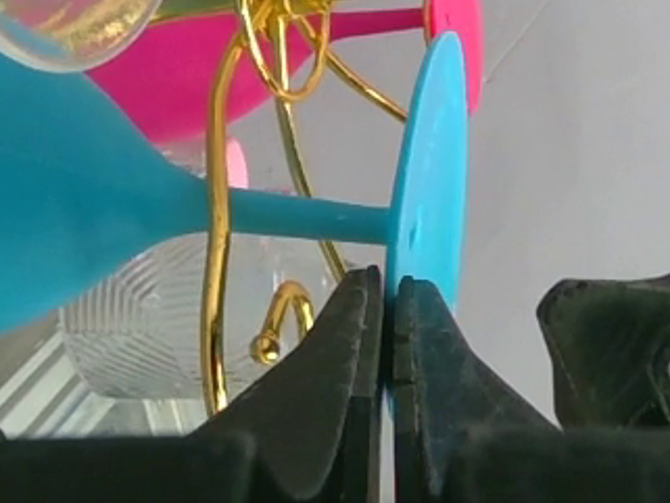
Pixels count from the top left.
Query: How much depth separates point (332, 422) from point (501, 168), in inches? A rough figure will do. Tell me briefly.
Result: Roughly 22 inches.
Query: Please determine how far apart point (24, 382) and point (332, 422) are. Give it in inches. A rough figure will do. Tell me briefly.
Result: Straight line: 24 inches.
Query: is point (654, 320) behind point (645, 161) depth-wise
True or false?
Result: false
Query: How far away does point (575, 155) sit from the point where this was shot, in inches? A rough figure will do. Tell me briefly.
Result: Point (575, 155) sits about 24 inches away.
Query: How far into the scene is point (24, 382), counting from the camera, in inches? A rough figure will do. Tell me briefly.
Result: 25 inches or so.
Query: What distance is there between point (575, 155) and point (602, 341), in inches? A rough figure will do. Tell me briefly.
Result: Around 15 inches.
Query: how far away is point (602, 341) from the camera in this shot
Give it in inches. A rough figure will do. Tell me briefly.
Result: 10 inches or so.
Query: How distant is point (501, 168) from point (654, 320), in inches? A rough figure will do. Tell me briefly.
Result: The distance is about 15 inches.
